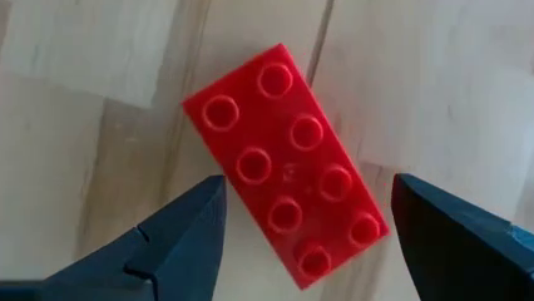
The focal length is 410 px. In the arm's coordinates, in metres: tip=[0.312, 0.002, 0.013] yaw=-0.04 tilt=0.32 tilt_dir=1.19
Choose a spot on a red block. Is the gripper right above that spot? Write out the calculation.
Red block: at (290, 166)
Spot straight below the gripper: (319, 196)
Error right in the picture ≈ -0.007 m
Error up in the picture ≈ 0.009 m
Picture right, in the arm's axes = (cos(yaw), sin(yaw)) = (cos(-0.04), sin(-0.04)) = (0.999, -0.040)
Picture up, in the arm's axes = (-sin(yaw), cos(yaw)) = (0.040, 0.999)
Move = error right * picture right + error up * picture up = -0.007 * (0.999, -0.040) + 0.009 * (0.040, 0.999) = (-0.007, 0.009) m
Target = tip + move = (0.312, 0.002) + (-0.007, 0.009) = (0.305, 0.011) m
Length of the move = sqrt((-0.007)^2 + 0.009^2) = 0.011 m
Lined up (within 0.02 m)? 0.011 < 0.02, so yes
